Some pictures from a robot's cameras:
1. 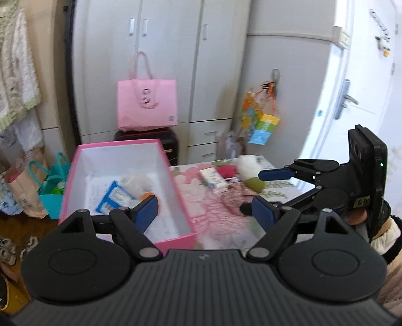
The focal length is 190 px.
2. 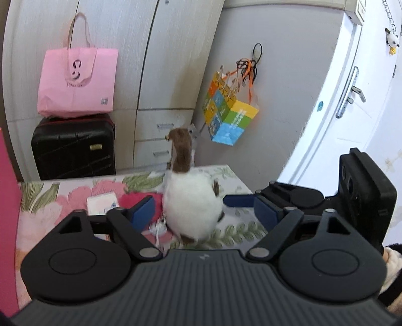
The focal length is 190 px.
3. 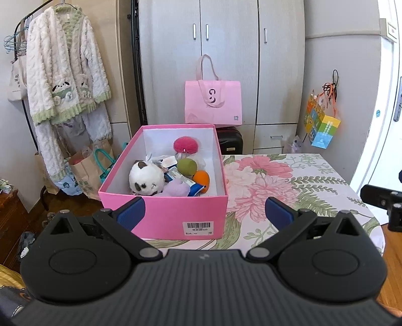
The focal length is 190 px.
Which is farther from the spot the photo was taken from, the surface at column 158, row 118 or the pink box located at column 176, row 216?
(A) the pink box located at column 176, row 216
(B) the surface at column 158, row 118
(B)
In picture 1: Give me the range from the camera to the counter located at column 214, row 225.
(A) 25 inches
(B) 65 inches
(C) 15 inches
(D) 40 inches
(C)
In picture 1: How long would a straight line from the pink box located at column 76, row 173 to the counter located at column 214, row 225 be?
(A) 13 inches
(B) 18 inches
(A)
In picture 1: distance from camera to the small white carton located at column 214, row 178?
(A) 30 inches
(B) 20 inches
(B)
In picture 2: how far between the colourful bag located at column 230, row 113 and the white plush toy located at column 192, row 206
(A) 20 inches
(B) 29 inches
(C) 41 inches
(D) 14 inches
(A)
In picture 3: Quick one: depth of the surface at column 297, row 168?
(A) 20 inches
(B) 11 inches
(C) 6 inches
(A)
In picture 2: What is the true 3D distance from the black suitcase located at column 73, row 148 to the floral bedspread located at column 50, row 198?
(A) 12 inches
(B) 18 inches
(B)
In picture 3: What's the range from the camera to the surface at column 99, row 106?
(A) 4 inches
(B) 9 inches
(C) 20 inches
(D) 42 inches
(D)
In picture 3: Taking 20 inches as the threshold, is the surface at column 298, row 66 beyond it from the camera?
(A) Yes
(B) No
(A)
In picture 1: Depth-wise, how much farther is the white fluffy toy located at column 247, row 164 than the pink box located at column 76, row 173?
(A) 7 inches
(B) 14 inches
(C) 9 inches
(A)
